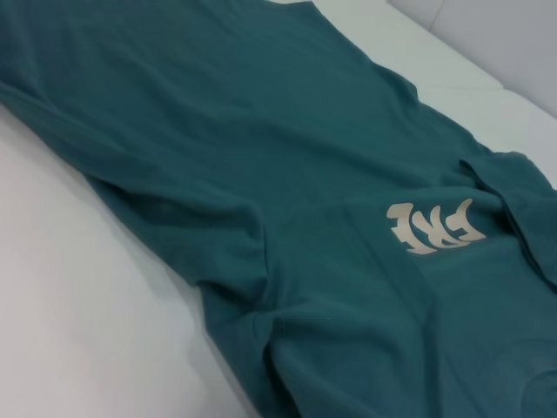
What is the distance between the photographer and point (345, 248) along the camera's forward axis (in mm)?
341

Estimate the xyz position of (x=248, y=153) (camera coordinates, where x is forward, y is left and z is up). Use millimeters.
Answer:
(404, 19, 45)

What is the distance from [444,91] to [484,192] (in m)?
0.31

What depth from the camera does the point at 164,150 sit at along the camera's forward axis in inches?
14.32

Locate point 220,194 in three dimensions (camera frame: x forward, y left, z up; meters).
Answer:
(0.317, 0.031, 0.011)

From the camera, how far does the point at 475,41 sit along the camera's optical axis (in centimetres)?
92.9

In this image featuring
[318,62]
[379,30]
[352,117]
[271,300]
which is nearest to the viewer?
[271,300]

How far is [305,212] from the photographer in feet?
1.20

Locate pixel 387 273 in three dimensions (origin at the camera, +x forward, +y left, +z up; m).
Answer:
(0.329, -0.071, -0.038)

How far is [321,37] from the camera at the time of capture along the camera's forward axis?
27.53 inches

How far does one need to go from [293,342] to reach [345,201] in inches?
6.41

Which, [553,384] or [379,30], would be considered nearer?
[553,384]

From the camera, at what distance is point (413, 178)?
461 millimetres

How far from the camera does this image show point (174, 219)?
11.81 inches

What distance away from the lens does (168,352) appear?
0.808 feet

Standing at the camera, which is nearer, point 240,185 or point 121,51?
point 240,185

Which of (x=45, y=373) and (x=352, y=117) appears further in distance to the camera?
(x=352, y=117)

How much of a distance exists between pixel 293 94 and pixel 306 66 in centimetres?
9.1

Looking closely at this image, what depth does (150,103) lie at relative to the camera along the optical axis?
1.334 feet

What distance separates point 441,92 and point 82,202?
1.840 ft

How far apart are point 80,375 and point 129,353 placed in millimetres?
23

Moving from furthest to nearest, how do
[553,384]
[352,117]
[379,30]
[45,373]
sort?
1. [379,30]
2. [352,117]
3. [553,384]
4. [45,373]

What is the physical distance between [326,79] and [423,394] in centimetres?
40.3
